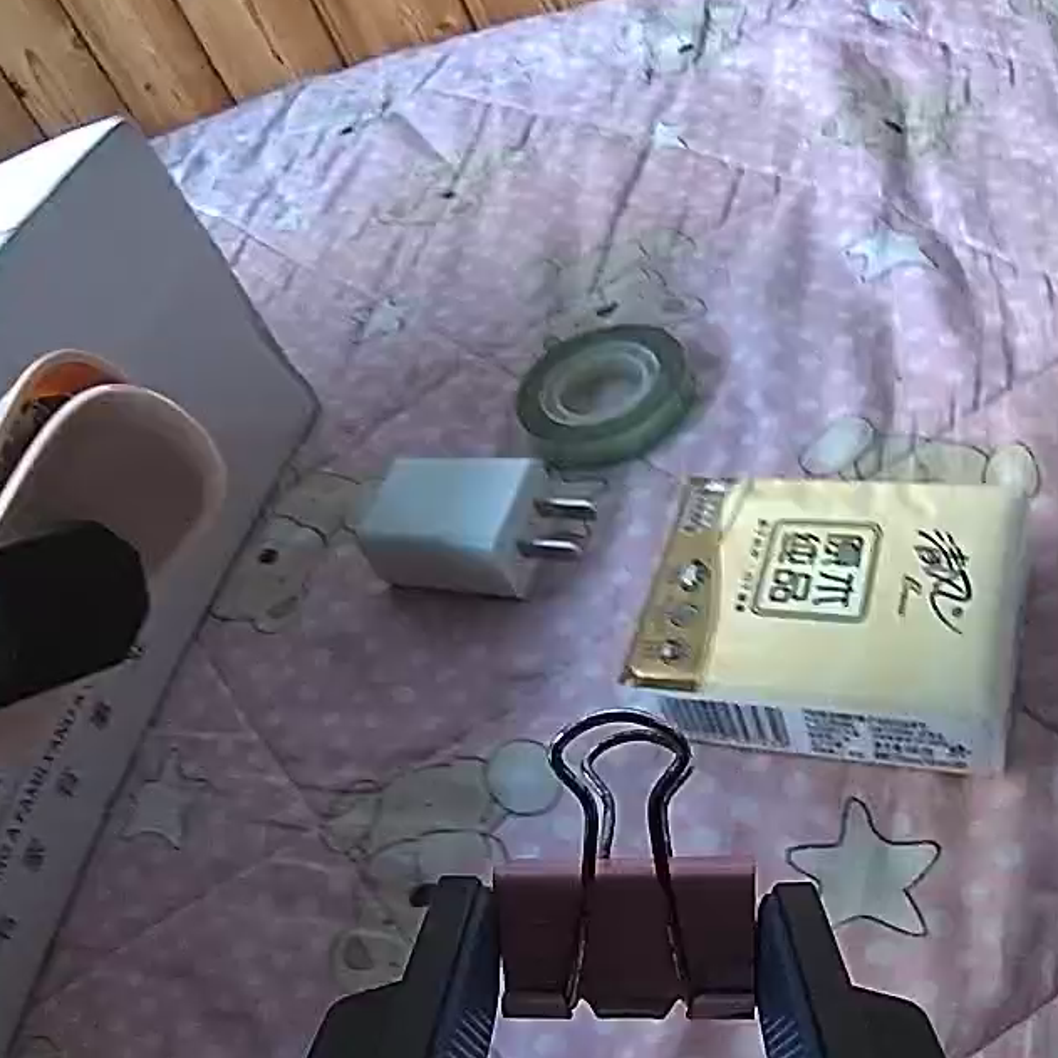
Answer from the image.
<question>Does reaching the maroon binder clip with the camera take a longer move than reaching the charger?</question>
<answer>No</answer>
<question>Pulled directly away from the camera, would the maroon binder clip lead the way ahead of the charger?</question>
<answer>No</answer>
